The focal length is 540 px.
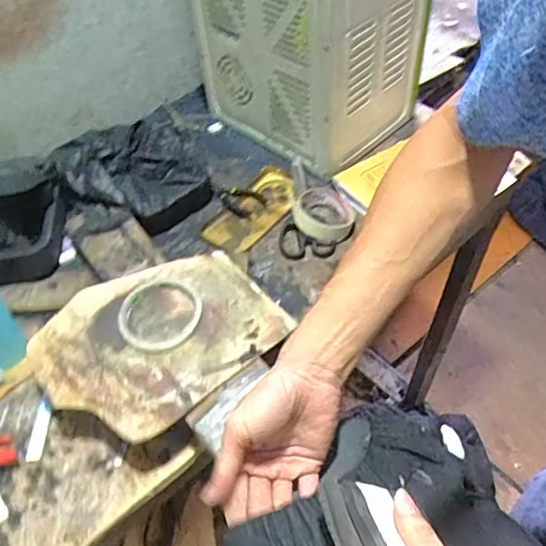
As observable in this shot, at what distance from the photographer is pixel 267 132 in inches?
36.52

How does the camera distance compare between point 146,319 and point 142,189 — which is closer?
point 146,319

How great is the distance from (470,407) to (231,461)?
1.341 metres

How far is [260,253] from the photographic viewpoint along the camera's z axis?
0.760 metres

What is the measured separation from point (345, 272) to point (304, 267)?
0.895ft

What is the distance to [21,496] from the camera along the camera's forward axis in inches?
21.69

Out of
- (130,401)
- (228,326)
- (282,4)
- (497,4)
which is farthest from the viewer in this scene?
(282,4)

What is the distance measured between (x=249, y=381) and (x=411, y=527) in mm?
251

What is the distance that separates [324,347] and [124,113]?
37.83 inches

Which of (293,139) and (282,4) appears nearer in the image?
(282,4)

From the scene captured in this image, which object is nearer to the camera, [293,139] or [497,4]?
[497,4]

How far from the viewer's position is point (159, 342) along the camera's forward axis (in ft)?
1.917

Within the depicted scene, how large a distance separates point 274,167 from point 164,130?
0.208 metres

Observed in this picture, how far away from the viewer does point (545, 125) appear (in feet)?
1.028

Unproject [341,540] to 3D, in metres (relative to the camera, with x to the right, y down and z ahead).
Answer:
(0.042, 0.164, 0.329)

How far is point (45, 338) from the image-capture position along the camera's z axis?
597 mm

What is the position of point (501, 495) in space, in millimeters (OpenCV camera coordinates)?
(605, 588, 1420)

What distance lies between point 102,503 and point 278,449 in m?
0.213

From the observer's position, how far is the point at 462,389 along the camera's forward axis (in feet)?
5.325

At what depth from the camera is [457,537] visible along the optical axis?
42.9 centimetres

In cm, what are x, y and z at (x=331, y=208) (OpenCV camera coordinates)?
(9.1, -10.1, 83.5)

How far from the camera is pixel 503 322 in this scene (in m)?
1.803

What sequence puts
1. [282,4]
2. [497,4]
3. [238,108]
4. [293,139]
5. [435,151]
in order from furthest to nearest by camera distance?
[238,108]
[293,139]
[282,4]
[435,151]
[497,4]
